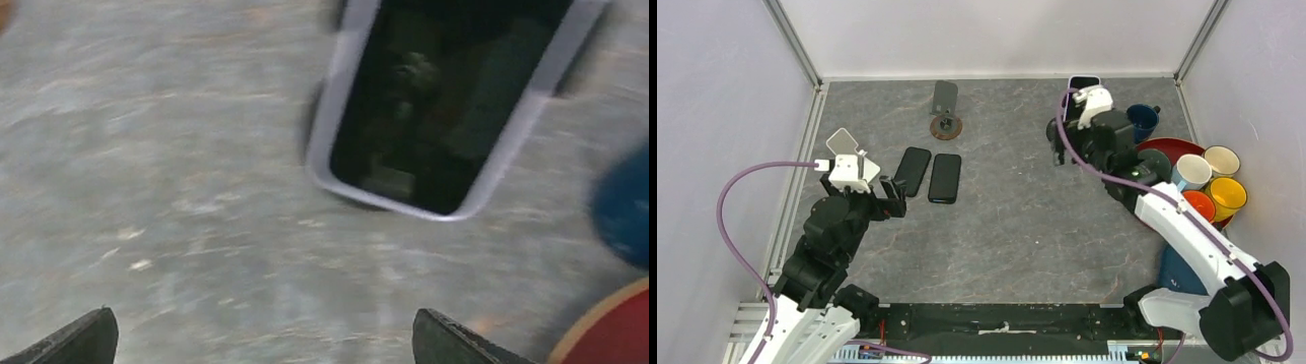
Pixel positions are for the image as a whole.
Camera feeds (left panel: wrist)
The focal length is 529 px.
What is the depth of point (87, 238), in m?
0.367
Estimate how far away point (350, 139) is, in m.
0.226
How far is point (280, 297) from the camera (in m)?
0.355
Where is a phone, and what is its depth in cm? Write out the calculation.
Pixel: (462, 59)
Endpoints: (343, 18), (562, 82)
Apparent span = sqrt((562 - 343)^2 + (82 - 18)^2) = 228 px
Physical span ≈ 8.1 cm
Distance from the camera = focal length * physical span / apparent span = 529 * 8.1 / 228 = 18.8 cm
